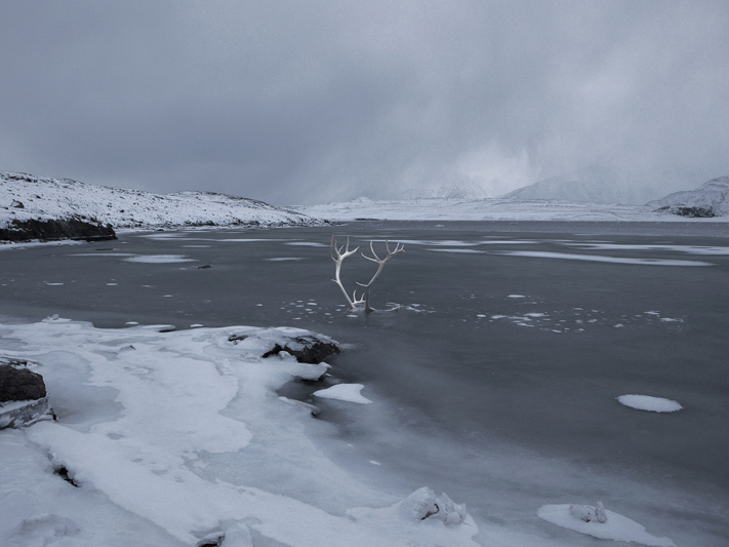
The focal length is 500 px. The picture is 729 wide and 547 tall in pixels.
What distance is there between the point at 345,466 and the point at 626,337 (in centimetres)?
598

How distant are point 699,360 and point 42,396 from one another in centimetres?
760

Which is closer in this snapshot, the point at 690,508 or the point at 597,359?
the point at 690,508

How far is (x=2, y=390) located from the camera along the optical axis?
3.92 meters

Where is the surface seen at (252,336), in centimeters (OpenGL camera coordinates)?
(-156, -88, -701)

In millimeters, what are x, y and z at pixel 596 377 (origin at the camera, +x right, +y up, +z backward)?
(2790, -1247, -6071)

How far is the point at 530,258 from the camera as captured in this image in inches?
836

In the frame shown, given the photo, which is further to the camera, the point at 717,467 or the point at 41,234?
the point at 41,234

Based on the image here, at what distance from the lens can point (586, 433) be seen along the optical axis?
14.8 ft

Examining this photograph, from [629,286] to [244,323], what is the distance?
9985 mm

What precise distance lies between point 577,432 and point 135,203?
67087 millimetres

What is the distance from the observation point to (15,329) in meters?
7.64

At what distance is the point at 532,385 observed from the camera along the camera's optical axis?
19.0 feet

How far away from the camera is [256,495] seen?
3.29m

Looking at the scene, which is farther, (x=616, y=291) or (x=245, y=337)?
(x=616, y=291)

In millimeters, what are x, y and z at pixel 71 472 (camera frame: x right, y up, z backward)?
(-1918, -1301, -3260)

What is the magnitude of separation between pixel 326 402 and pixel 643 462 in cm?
291

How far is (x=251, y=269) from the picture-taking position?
17457 millimetres

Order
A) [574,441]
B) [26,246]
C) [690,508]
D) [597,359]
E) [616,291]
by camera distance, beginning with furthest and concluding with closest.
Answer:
[26,246]
[616,291]
[597,359]
[574,441]
[690,508]

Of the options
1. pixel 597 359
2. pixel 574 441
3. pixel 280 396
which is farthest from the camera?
pixel 597 359

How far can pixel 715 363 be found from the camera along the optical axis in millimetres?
6591

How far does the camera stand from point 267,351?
6529mm

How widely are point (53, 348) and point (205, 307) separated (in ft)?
12.7
